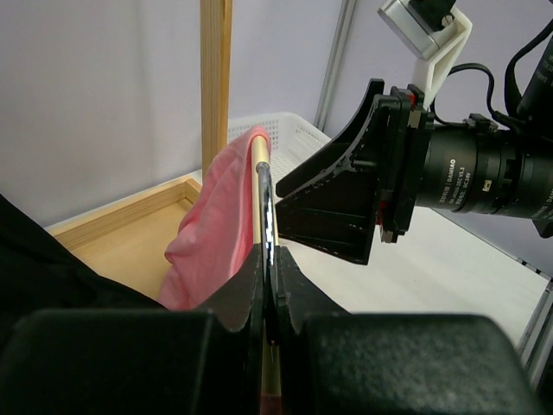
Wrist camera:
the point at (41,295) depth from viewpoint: 36.8 cm
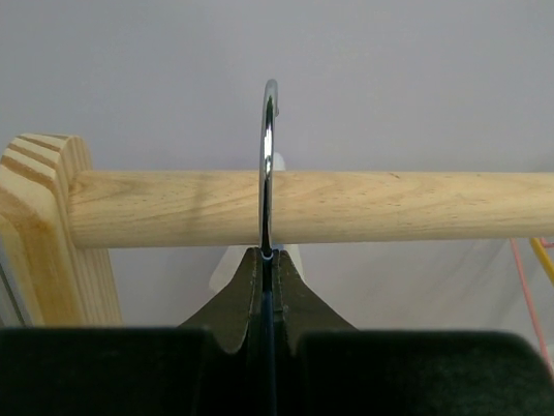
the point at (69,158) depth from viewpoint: 13.5 cm
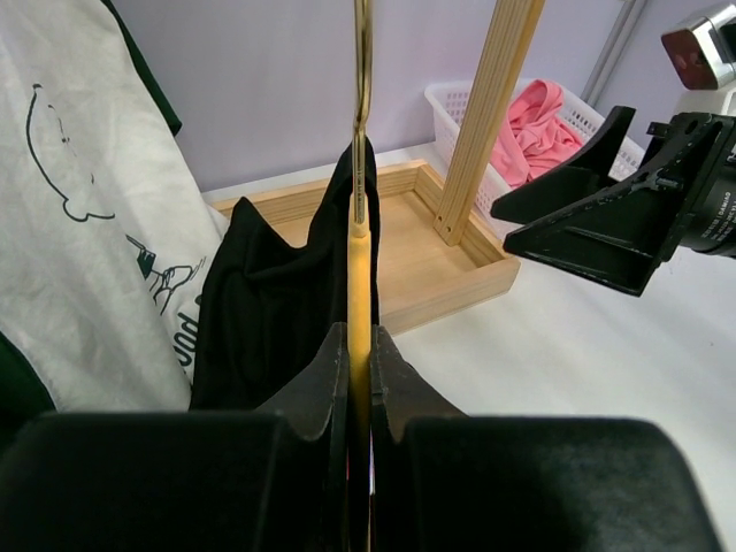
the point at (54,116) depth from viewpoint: 28.6 cm
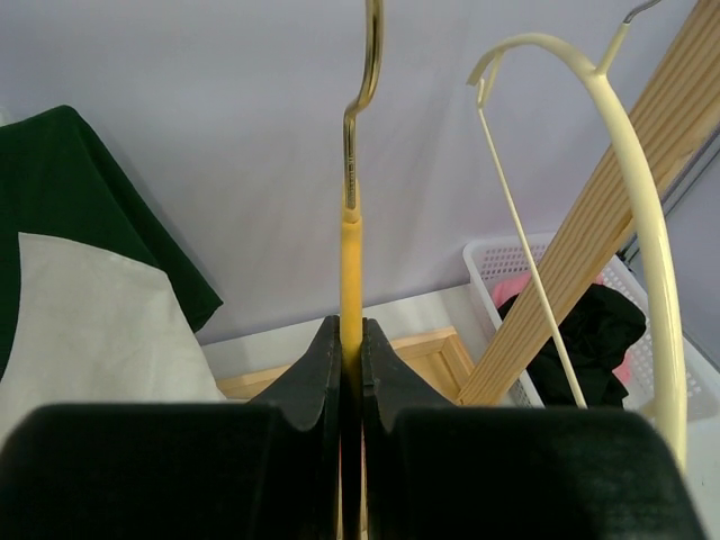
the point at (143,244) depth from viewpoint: 38.4 cm
